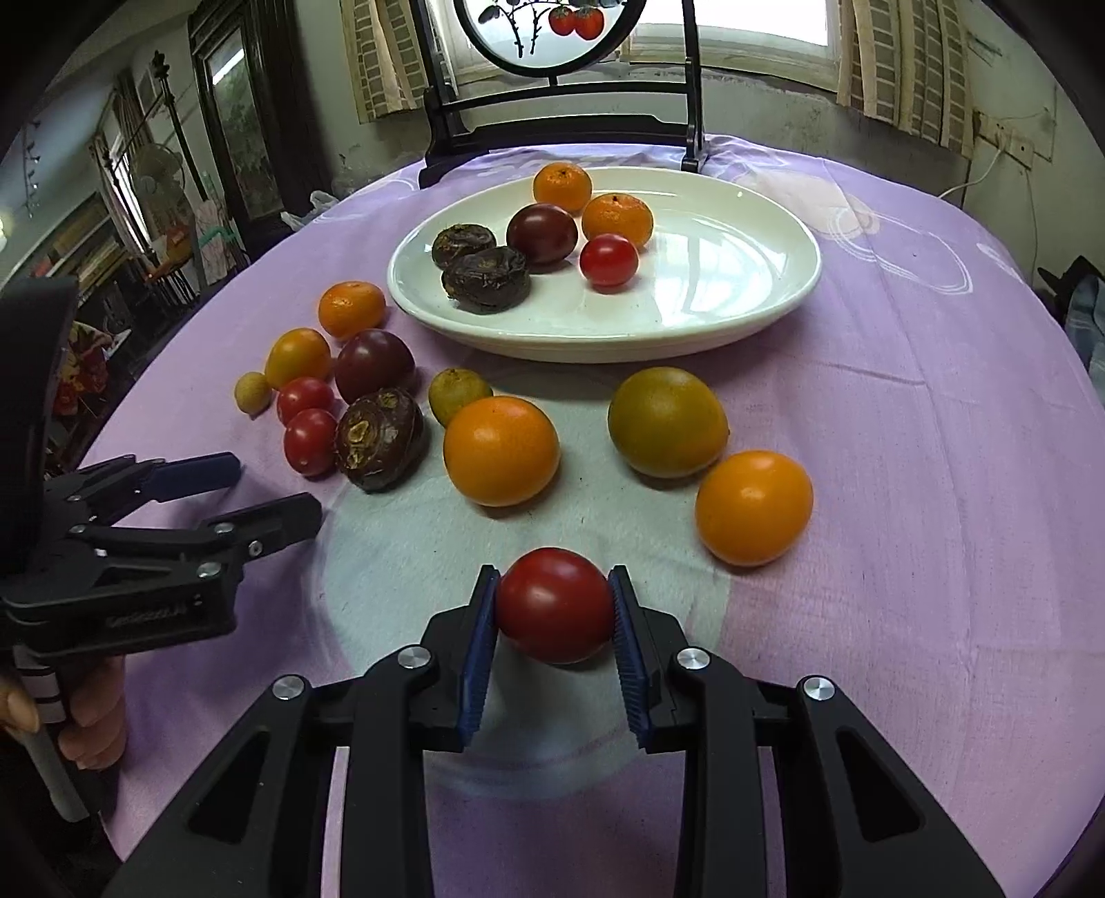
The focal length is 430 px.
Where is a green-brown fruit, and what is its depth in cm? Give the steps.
Position in the image: (667, 422)
Endpoints: (640, 370), (693, 475)
Size in pixels = sqrt((693 - 640)^2 + (475 - 370)^2) = 118 px
True size ≈ 3.9 cm
Depth = focal length * true size / size in pixels = 430 * 3.9 / 118 = 14.2 cm
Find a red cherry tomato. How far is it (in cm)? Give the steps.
Position in the image: (554, 605)
Endpoints: (496, 606), (613, 606)
Size in pixels = 613 - 496 = 117 px
True size ≈ 3.0 cm
Depth = focal length * true size / size in pixels = 430 * 3.0 / 117 = 11.0 cm
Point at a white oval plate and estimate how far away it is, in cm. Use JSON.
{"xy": [726, 298], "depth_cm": 19.9}
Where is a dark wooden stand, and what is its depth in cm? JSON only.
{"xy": [560, 132], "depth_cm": 40.8}
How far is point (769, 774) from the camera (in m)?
0.087
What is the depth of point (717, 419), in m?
0.132
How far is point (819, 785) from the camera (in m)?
0.042
